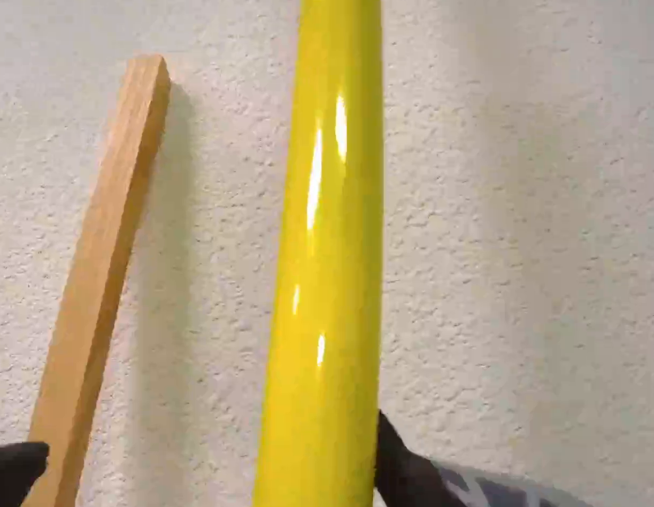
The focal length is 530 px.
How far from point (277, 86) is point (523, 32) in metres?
0.13

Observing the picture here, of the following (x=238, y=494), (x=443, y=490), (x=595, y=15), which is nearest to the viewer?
(x=443, y=490)

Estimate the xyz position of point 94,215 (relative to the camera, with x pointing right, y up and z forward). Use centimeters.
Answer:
(-10.3, 2.0, 22.4)

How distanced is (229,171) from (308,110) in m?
0.14

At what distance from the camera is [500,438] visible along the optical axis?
0.22 m

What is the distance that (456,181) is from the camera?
0.842 ft

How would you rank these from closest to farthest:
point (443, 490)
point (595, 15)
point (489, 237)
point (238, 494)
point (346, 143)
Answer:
point (443, 490)
point (346, 143)
point (238, 494)
point (489, 237)
point (595, 15)

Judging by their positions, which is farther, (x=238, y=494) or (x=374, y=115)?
(x=238, y=494)

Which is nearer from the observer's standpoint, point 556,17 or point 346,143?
point 346,143

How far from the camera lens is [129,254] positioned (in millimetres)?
229

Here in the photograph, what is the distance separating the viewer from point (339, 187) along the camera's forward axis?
0.12m

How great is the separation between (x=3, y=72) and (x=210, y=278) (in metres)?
0.20

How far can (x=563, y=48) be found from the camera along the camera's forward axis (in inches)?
10.77

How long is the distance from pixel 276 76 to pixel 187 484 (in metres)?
0.21

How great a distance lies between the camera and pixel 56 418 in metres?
0.18

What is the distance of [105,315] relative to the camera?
0.681 feet

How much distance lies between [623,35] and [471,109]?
0.307 feet

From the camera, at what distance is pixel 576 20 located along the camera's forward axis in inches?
10.96

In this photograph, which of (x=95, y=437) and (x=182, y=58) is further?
(x=182, y=58)

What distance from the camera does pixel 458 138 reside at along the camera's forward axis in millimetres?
263

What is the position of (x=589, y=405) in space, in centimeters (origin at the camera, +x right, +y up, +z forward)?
(11.3, -6.2, 22.6)

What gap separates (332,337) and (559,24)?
0.25 meters

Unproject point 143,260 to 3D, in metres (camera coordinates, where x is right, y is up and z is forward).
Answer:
(-0.090, -0.001, 0.252)
